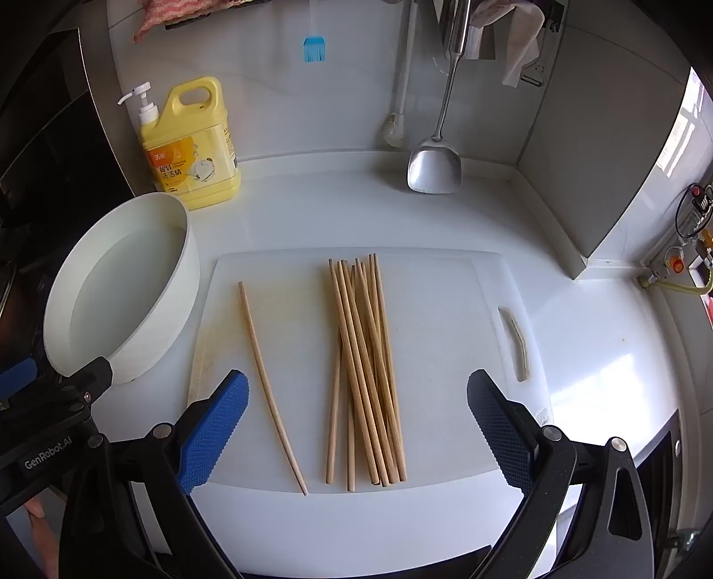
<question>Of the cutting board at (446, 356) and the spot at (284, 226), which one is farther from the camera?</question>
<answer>spot at (284, 226)</answer>
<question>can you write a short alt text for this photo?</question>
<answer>robot grippers over a kitchen counter</answer>
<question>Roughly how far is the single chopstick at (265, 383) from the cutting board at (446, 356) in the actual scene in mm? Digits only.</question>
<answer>182</answer>
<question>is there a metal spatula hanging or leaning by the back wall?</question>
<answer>yes, there's a metal spatula by the back wall.</answer>
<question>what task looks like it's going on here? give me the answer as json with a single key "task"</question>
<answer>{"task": "sorting or gathering wooden sticks on a board"}</answer>
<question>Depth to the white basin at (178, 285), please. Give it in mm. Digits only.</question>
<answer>240</answer>
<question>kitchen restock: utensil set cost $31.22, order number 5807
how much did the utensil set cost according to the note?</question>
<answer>the utensil set cost $31.22.</answer>
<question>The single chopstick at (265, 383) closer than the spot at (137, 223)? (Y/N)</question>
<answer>Y</answer>
